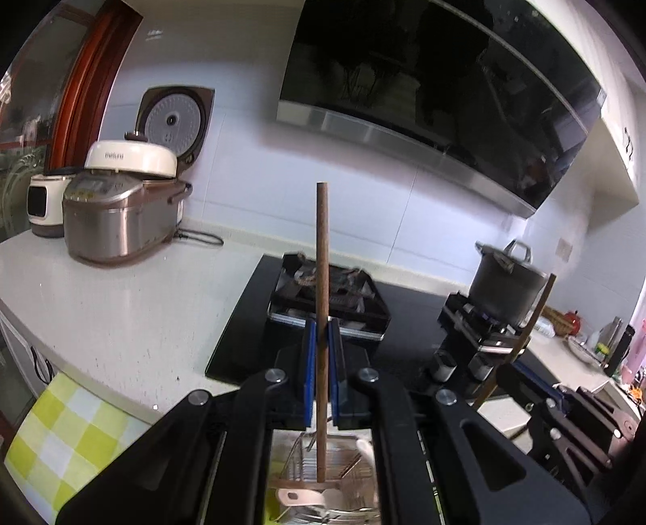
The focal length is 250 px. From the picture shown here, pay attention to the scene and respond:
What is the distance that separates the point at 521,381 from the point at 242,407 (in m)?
0.155

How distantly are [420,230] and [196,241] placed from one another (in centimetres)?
69.1

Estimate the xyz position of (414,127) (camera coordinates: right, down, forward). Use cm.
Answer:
(23.2, -35.0, 52.8)

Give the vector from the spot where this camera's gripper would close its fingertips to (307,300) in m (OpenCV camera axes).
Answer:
(-0.024, 0.023, 0.281)

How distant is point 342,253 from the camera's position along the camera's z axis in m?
0.781

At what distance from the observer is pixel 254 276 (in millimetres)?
536

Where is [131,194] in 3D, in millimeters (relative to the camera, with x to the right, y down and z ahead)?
(-361, -135, 355)

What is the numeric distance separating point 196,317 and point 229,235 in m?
0.414

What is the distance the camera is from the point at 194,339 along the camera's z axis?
31.1 centimetres

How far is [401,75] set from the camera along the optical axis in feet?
1.416

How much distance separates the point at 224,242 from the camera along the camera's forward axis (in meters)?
0.694

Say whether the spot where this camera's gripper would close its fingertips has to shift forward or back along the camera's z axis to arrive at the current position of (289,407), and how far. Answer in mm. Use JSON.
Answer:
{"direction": "back", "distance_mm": 62}

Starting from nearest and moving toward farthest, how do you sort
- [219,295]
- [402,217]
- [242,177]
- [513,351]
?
[513,351] < [219,295] < [242,177] < [402,217]

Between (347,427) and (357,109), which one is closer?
(347,427)

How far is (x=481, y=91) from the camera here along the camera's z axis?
411 millimetres

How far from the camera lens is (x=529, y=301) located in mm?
449

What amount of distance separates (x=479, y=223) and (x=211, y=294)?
34.30 inches

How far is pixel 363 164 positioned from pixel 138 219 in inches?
23.88

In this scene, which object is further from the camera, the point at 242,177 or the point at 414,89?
the point at 242,177

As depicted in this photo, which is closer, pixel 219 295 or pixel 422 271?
pixel 219 295

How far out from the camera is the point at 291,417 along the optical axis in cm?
6.5

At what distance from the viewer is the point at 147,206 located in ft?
1.348

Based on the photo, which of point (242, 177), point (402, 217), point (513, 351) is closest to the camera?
point (513, 351)

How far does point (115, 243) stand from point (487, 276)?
829mm

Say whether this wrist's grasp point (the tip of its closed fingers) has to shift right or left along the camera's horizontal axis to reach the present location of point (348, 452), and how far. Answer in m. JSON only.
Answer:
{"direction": "right", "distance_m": 0.026}

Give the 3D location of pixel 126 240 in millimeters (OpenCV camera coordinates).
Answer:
(-391, -50, 384)

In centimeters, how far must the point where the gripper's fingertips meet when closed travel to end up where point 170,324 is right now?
30.0
